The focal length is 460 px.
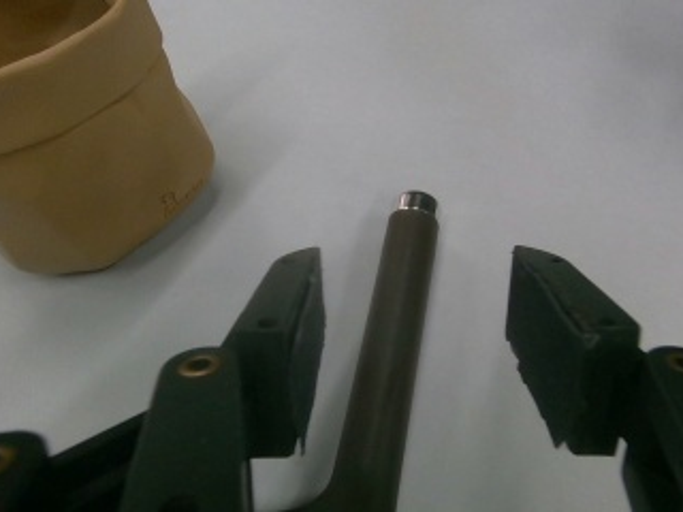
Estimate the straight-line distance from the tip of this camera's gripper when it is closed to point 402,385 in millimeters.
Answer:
43

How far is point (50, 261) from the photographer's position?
0.150m

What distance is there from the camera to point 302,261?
99mm

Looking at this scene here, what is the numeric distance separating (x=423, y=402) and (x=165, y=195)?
110mm

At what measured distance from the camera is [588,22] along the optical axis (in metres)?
0.277

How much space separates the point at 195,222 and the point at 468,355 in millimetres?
112

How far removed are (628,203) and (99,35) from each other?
209 mm

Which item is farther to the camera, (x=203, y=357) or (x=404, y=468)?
(x=404, y=468)

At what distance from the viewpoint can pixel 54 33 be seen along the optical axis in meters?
0.149

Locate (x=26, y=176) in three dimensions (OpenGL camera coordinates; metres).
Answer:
(-0.079, 0.020, -0.122)

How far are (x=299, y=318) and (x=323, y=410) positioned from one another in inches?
2.96

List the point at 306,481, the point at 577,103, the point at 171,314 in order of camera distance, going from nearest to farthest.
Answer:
the point at 306,481 < the point at 171,314 < the point at 577,103

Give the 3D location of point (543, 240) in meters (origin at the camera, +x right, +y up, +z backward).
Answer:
(0.084, 0.007, -0.187)

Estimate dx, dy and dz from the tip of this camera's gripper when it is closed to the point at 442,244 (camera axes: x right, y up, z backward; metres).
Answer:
(0.023, 0.012, -0.070)

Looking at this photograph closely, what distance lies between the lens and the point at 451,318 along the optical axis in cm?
16.6

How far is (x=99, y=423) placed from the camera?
14.0cm

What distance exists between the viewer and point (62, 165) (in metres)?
0.125

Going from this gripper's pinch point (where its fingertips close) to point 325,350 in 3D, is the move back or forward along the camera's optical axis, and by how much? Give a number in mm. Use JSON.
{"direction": "forward", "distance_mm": 44}

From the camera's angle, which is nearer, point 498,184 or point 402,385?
point 402,385

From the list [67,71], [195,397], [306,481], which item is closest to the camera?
[195,397]

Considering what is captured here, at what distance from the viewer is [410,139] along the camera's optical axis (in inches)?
8.29

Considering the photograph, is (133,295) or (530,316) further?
(133,295)

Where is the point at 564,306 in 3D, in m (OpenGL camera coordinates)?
(0.038, -0.008, -0.075)

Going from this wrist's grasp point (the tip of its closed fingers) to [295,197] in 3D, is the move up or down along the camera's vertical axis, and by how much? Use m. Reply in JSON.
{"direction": "up", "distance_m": 0.031}

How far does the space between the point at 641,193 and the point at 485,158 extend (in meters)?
0.075

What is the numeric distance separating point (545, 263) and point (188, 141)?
0.404 ft

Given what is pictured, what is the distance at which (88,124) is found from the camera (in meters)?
0.123
